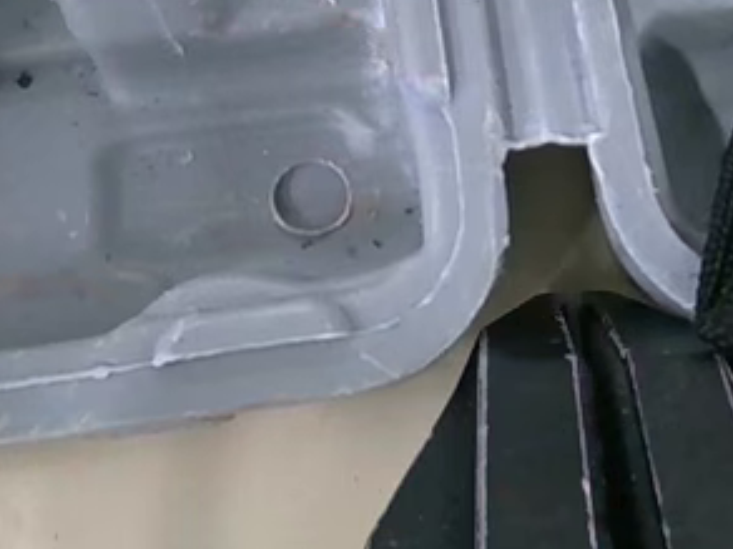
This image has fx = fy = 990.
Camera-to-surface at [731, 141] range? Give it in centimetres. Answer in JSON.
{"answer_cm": 8.6}
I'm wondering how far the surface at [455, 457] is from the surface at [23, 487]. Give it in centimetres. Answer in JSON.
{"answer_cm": 5.4}
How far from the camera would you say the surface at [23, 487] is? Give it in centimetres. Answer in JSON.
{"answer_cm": 10.6}
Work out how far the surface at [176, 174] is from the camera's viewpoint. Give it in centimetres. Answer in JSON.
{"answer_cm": 10.5}
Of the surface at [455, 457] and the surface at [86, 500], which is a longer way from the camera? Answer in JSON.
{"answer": "surface at [86, 500]"}
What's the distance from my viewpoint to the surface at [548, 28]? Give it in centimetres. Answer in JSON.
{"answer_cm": 8.8}
